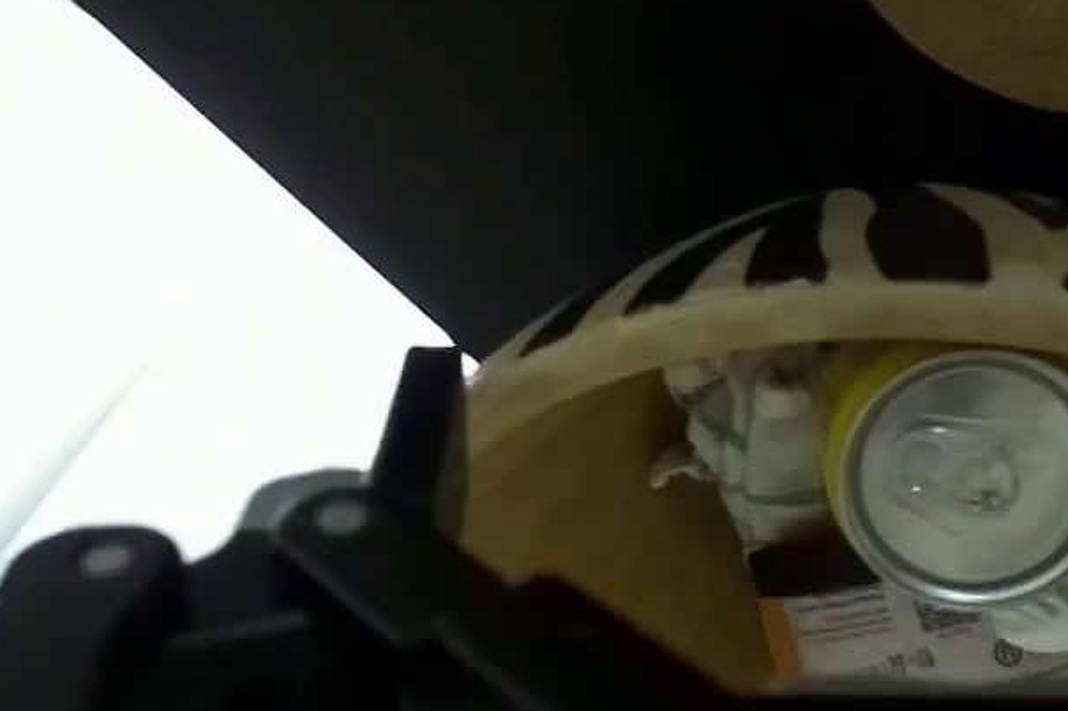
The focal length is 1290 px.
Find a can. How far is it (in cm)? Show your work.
Location: (970, 440)
Edges: (965, 607), (980, 350)
Size in pixels = sqrt((980 - 965)**2 + (607 - 350)**2) = 257 px
Actual size ~ 5.3 cm
Distance from the camera = focal length * actual size / size in pixels = 1290 * 5.3 / 257 = 26.6 cm
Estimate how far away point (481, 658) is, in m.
0.089
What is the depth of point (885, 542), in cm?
26.0
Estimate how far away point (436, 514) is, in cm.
12.7
